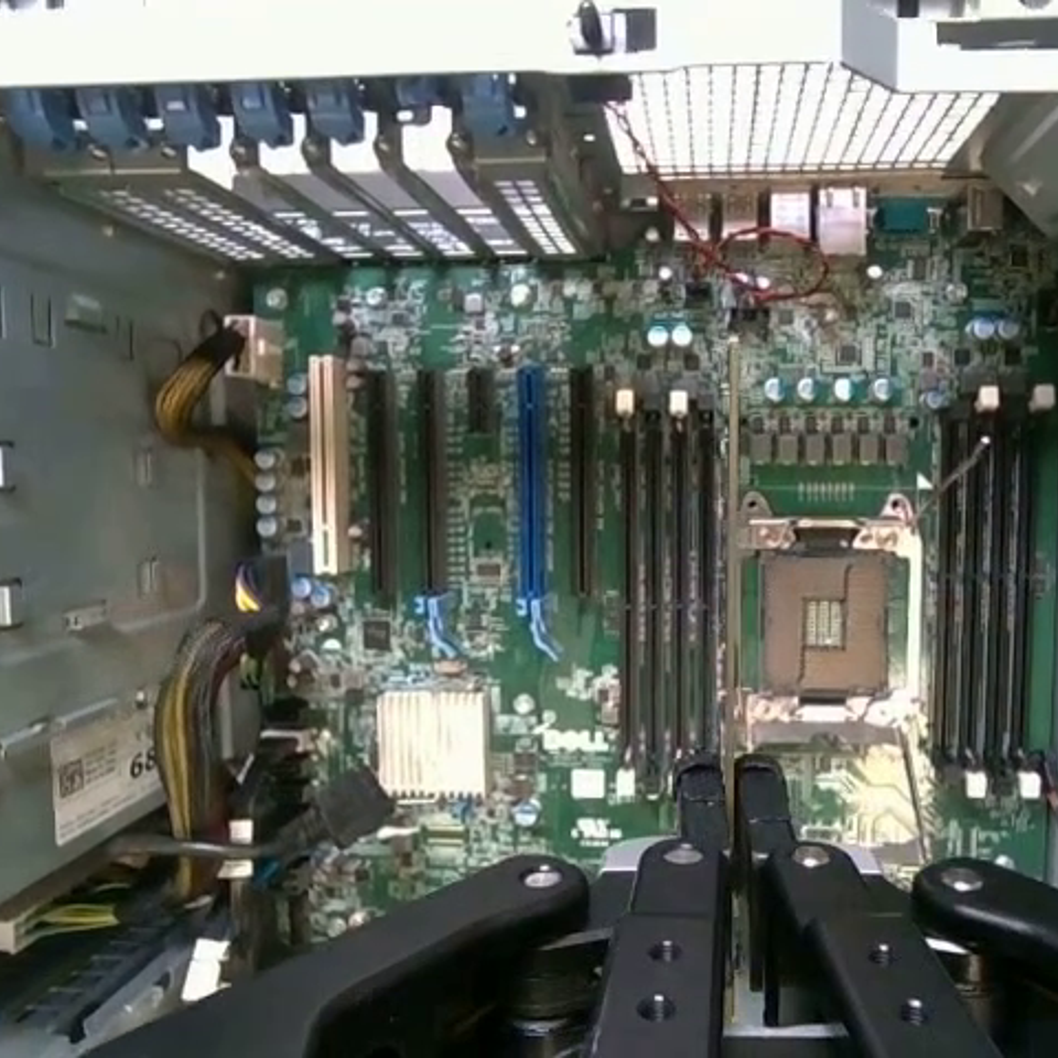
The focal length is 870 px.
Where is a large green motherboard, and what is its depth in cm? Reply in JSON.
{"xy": [602, 463], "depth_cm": 34.7}
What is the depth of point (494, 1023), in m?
0.097
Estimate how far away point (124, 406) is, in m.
0.286
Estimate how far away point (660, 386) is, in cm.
34.3
